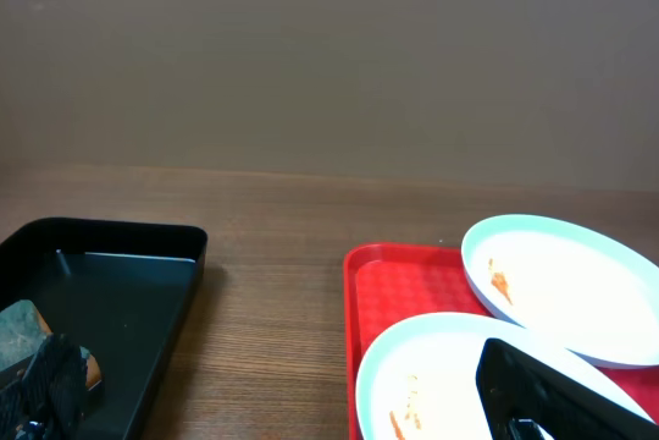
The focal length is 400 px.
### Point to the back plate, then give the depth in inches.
column 574, row 287, 14.9 inches

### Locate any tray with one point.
column 360, row 304

